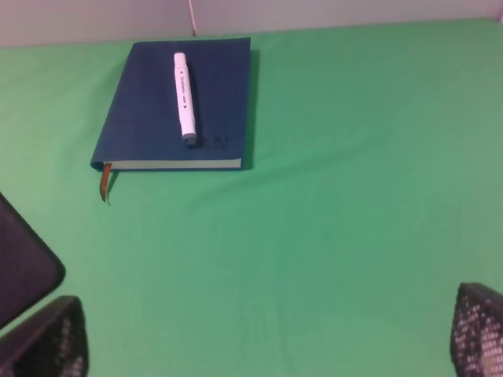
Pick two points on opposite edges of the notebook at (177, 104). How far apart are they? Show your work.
Physical span ≈ 15.6 cm
Opposite edges: (111, 104), (247, 104)
Span in the image = 247 - 111 = 136 px
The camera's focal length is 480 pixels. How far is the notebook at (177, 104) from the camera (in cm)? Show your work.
Depth = focal length * physical span / span in the image = 480 * 15.6 / 136 = 55.1 cm
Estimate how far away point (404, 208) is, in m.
0.45
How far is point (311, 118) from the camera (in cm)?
53.9
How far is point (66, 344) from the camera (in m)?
0.10
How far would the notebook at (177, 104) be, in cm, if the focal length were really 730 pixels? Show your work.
Depth = focal length * physical span / span in the image = 730 * 15.6 / 136 = 83.7 cm
